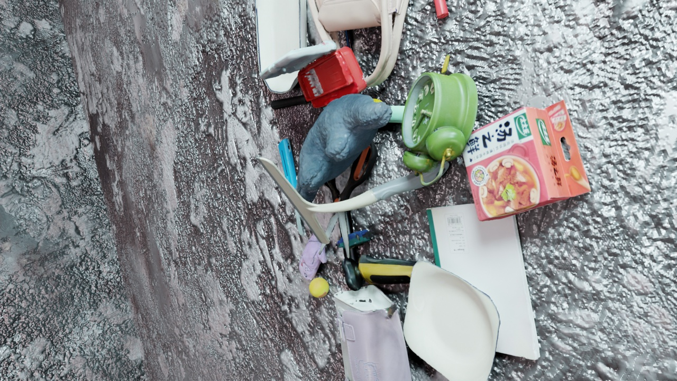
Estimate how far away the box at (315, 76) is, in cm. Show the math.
Edges: (271, 106), (359, 65)
True size parallel to the image plane ≈ 16.1 cm
Size in the image = √((359 - 271)² + (106 - 65)²) = 97 px
Focal length ≈ 490 px
Depth = focal length × true size / size in the image = 490 × 16.1 / 97 = 81.3 cm
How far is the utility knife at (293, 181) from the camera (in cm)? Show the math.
Edges: (282, 139), (304, 236)
True size parallel to the image plane ≈ 21.1 cm
Size in the image = √((304 - 282)² + (236 - 139)²) = 99 px
Depth = focal length × true size / size in the image = 490 × 21.1 / 99 = 104.4 cm
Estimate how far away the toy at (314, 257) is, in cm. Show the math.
Edges: (324, 243), (305, 279)
True size parallel to the image plane ≈ 8.2 cm
Size in the image = √((324 - 305)² + (279 - 243)²) = 41 px
Depth = focal length × true size / size in the image = 490 × 8.2 / 41 = 98.0 cm
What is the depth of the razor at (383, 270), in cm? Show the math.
Edges: (343, 272), (415, 263)
True size parallel to the image plane ≈ 12.0 cm
Size in the image = √((415 - 343)² + (272 - 263)²) = 73 px
Depth = focal length × true size / size in the image = 490 × 12.0 / 73 = 80.5 cm
